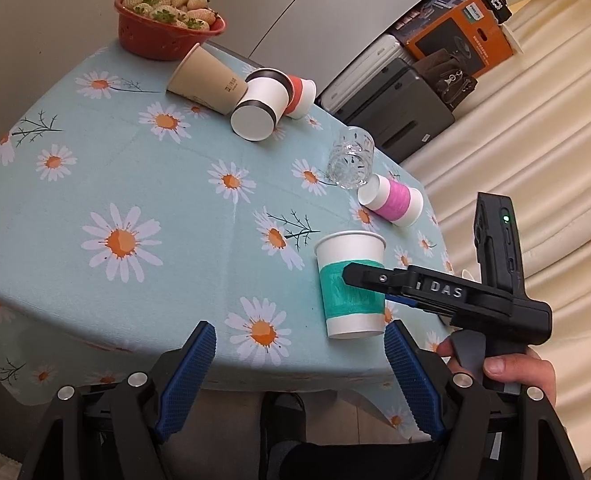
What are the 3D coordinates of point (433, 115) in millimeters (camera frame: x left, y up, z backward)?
(-674, 627, -1138)

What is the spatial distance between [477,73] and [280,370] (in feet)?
5.59

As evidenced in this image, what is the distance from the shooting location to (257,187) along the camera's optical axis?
0.30 meters

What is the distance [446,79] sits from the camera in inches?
39.81

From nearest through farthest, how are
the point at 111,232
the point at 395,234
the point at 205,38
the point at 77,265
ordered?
the point at 77,265 < the point at 111,232 < the point at 205,38 < the point at 395,234

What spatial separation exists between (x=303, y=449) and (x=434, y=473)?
0.51 metres

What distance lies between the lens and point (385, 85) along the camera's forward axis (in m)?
1.16

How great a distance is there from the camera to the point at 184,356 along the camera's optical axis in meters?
0.09

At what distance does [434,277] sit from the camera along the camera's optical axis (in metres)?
0.16

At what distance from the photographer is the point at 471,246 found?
39.27 inches

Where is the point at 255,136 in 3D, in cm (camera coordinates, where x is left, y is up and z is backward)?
(5.0, 13.0, -32.5)

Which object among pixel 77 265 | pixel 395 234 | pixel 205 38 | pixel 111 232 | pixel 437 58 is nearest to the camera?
pixel 77 265

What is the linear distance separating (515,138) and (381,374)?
4.015ft

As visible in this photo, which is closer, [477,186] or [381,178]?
[381,178]

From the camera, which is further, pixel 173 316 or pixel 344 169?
pixel 344 169

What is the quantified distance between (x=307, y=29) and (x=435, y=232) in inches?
52.85

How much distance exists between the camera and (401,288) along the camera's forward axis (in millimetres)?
180

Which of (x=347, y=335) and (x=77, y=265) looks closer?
(x=77, y=265)

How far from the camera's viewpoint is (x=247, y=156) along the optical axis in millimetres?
317

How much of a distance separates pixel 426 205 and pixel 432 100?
76.4 centimetres

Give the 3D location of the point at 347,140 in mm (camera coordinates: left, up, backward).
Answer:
(-77, 150, -389)

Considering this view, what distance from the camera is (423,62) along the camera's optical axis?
3.461 ft

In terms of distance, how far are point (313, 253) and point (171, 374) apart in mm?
238
